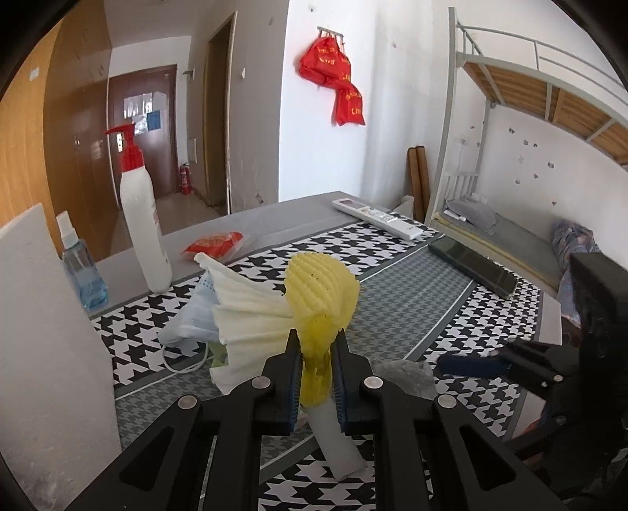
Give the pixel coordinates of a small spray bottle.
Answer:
(80, 271)

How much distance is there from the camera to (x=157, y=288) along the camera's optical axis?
0.24m

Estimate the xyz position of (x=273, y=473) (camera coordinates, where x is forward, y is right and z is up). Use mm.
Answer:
(116, -28, -130)

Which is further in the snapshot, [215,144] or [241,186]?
[215,144]

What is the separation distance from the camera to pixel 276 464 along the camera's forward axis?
0.400ft

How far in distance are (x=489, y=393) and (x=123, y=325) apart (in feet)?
1.25

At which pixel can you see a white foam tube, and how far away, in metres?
[337, 440], 0.132 metres

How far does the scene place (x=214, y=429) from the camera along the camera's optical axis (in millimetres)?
63

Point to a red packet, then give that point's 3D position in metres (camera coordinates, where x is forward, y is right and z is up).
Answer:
(214, 241), at (0.305, -0.137, 0.043)

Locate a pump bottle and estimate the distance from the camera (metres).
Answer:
(139, 220), 0.197 metres

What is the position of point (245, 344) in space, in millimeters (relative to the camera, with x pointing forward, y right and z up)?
(130, -40, -40)

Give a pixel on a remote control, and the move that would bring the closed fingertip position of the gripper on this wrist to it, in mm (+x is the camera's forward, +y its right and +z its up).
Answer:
[376,218], offset (292, 112, 136)

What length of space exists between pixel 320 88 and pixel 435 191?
91.0 cm

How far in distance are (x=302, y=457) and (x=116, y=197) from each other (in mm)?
3813

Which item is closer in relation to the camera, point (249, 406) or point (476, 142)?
point (249, 406)

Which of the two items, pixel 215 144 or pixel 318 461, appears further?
pixel 215 144

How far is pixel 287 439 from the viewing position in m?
0.14

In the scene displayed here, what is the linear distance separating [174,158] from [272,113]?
2.60 meters

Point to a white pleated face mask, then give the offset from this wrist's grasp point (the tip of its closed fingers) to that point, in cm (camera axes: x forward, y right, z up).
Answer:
(251, 318), offset (1.7, -4.0, 0.7)

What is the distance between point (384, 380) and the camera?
79 millimetres

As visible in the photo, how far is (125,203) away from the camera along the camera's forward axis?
181mm

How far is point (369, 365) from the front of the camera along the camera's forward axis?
9.0cm

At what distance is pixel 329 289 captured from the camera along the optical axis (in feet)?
0.40
